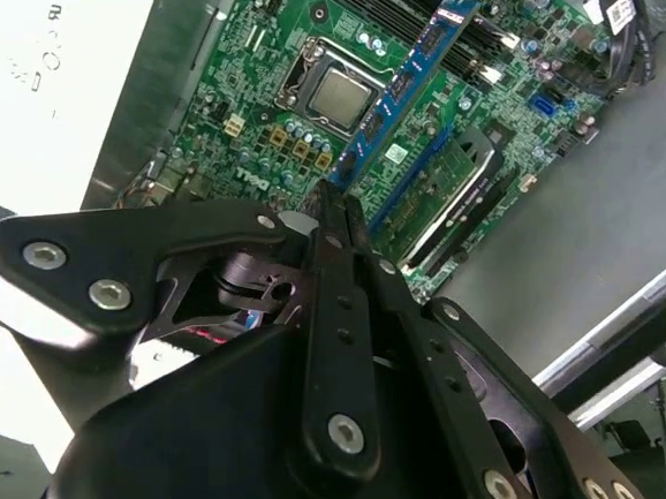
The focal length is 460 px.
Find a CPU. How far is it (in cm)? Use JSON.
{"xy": [341, 90], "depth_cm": 30.1}
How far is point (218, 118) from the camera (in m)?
0.320
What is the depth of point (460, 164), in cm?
27.4
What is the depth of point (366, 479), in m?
0.062
